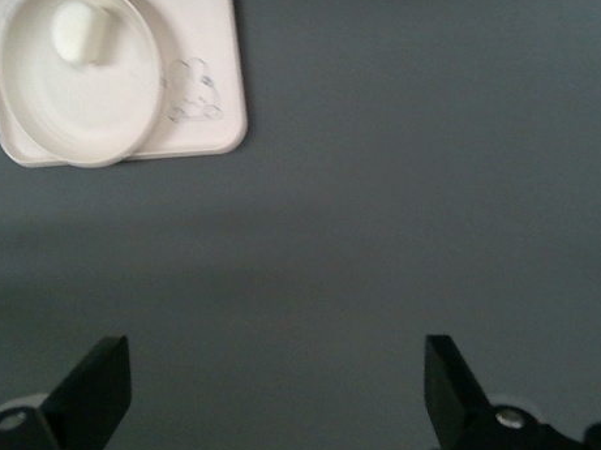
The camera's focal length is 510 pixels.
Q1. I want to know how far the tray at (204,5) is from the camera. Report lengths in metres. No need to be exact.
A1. Along the camera's viewing axis, the tray at (204,5) is 0.51 m out.

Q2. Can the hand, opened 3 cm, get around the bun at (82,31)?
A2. No.

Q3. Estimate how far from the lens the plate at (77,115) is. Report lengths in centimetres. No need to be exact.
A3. The plate at (77,115) has a depth from the camera of 57 cm.

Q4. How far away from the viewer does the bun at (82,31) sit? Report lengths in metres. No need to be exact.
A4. The distance from the camera to the bun at (82,31) is 0.53 m.

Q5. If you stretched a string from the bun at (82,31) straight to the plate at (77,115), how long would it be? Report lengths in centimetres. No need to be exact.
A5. The segment joining the bun at (82,31) and the plate at (77,115) has a length of 9 cm.

